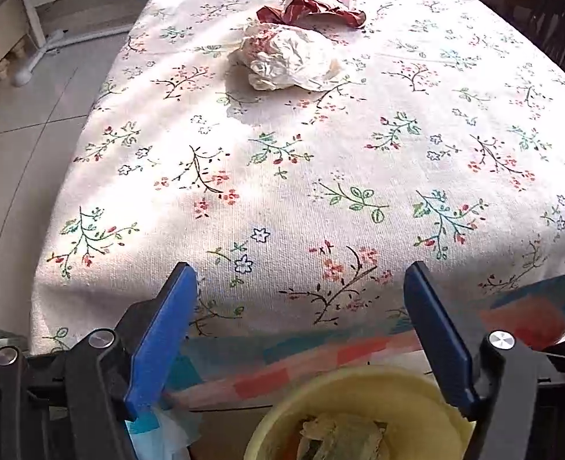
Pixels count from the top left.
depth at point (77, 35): 122 centimetres
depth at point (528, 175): 20 centimetres
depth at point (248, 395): 36 centimetres
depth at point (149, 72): 28 centimetres
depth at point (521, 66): 30 centimetres
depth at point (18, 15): 102 centimetres
